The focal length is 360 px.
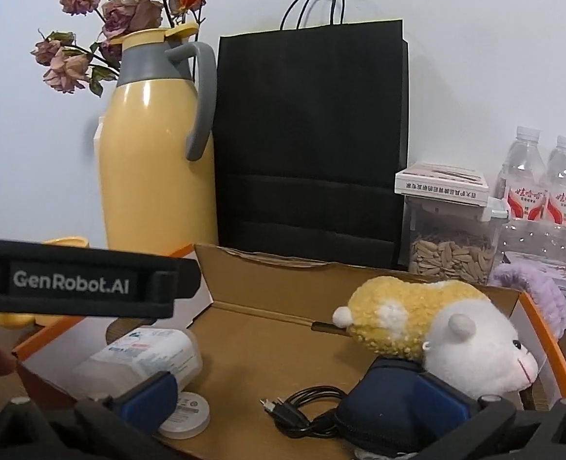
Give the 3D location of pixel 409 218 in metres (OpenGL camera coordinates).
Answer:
(0.152, 0.017, -0.421)

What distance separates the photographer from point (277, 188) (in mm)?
470

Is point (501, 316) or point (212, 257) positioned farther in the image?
point (212, 257)

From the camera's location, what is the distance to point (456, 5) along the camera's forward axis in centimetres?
40.4

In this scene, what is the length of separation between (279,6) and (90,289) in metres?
0.559

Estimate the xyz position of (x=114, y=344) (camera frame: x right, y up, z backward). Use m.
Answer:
(-0.124, -0.079, -0.234)

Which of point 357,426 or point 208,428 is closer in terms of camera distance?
point 357,426

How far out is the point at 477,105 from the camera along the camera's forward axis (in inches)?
17.12

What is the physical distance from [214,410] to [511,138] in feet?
1.617

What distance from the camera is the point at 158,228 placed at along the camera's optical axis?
1.223ft

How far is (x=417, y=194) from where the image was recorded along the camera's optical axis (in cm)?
35.1

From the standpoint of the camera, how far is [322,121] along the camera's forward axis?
0.426 metres

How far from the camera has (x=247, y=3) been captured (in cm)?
52.5

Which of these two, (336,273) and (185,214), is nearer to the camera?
(336,273)

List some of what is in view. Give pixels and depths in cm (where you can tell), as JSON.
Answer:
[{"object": "black cable", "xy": [303, 408]}, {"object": "small white round lid", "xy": [187, 413], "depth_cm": 21.6}, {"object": "dark blue pouch", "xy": [386, 418], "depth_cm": 15.1}]

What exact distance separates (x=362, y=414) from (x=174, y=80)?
0.363 m

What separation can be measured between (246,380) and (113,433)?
0.219 m

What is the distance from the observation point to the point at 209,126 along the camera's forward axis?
35.1cm
